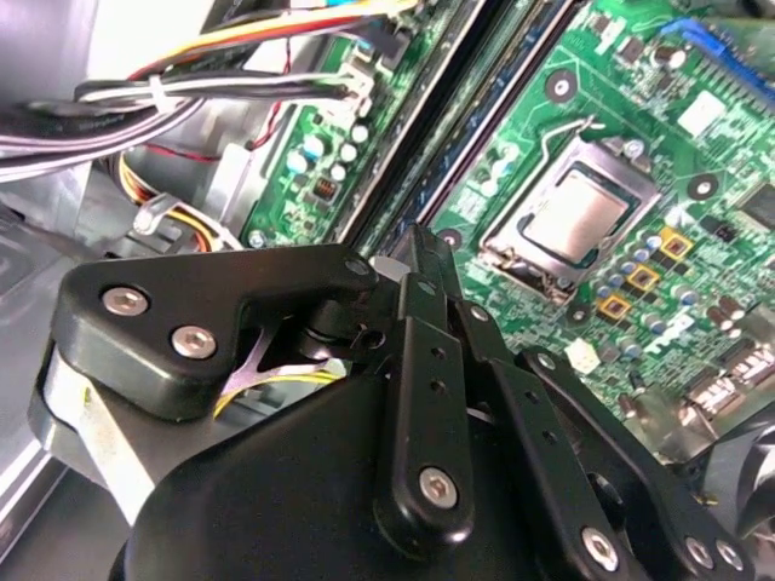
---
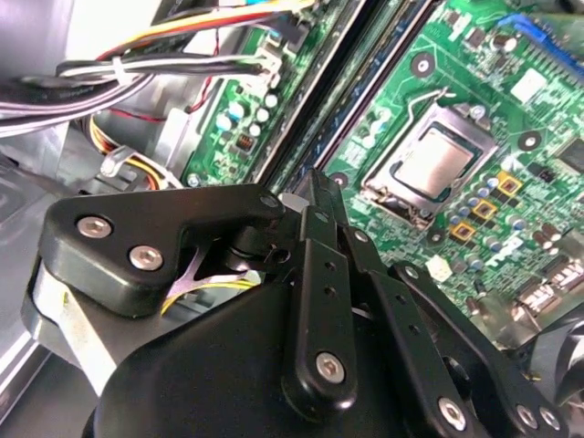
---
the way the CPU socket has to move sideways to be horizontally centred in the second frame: left.
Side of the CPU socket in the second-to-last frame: right.
